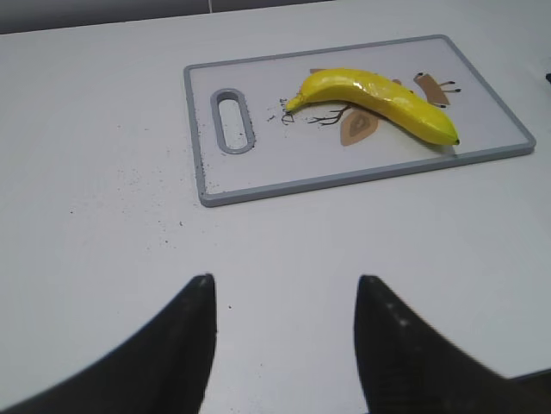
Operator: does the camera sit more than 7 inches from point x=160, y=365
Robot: Nope
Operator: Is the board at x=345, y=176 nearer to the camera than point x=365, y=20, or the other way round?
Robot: The board at x=345, y=176
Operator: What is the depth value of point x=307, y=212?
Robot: 16.1 inches
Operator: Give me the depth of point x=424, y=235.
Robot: 15.3 inches
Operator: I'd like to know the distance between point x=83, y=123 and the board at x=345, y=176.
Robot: 12.3 inches
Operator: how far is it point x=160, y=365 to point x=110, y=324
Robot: 11.9 inches
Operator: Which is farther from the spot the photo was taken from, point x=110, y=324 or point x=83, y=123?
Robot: Point x=83, y=123
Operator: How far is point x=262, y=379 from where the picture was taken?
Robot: 12.4 inches
